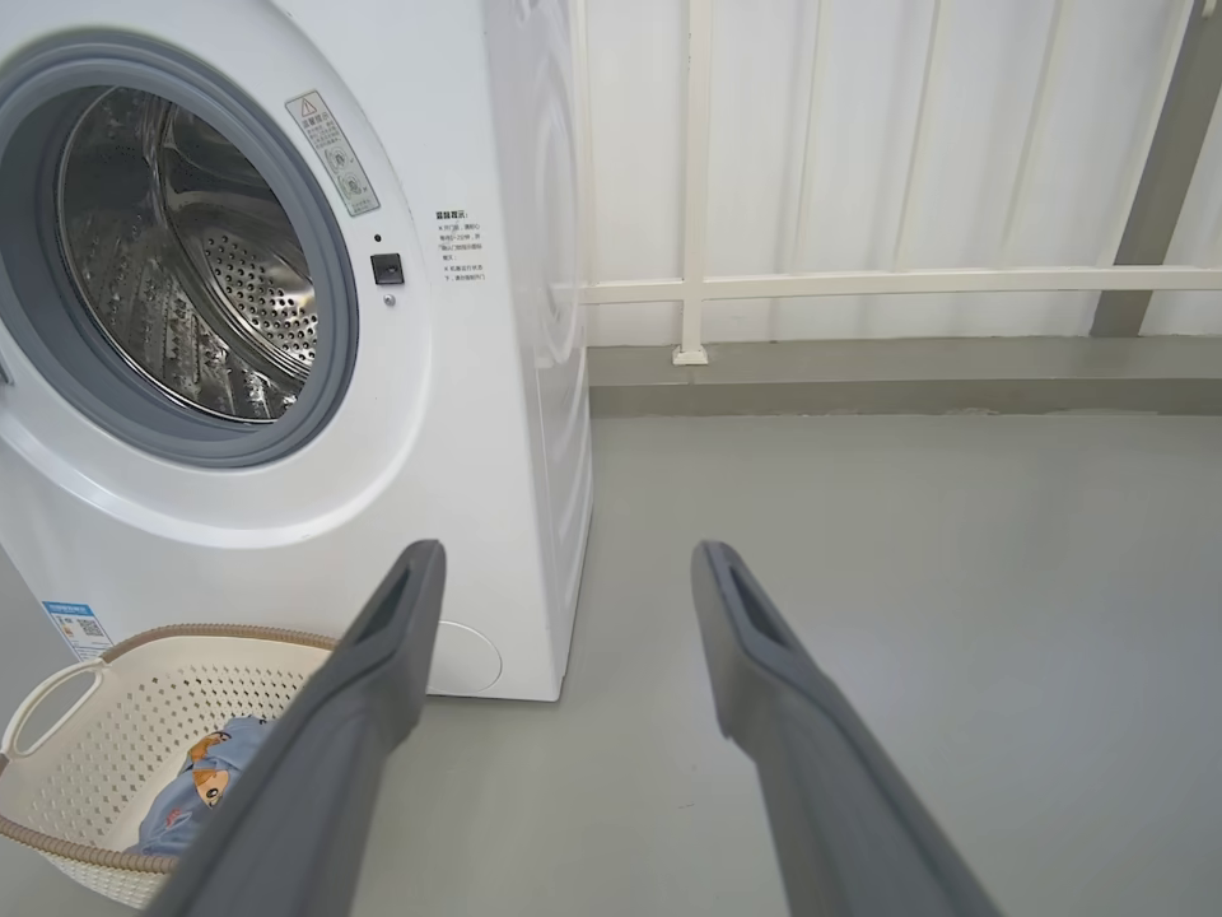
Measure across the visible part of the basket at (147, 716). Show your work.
Physical size: about 22.0 cm
Edge pixels: (45, 857), (214, 625)
Apparent size = sqrt((214 - 45)^2 + (857 - 625)^2) = 287 px
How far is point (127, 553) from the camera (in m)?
0.613
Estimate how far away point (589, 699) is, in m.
0.651
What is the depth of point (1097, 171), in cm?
102.8
